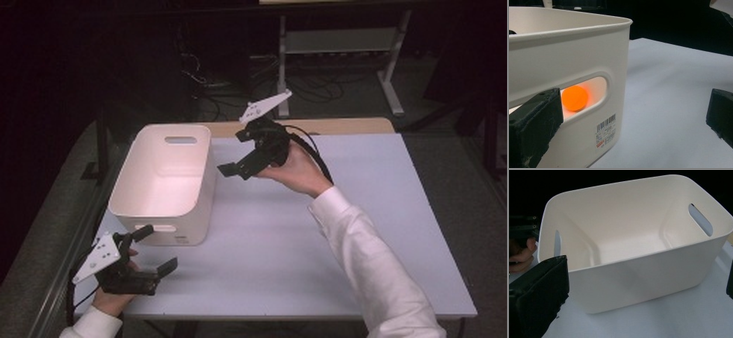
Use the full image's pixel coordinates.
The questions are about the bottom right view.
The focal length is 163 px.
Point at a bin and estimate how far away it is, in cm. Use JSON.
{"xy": [637, 267], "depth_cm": 20.0}
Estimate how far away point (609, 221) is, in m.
0.357
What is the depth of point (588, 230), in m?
0.358
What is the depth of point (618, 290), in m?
0.233
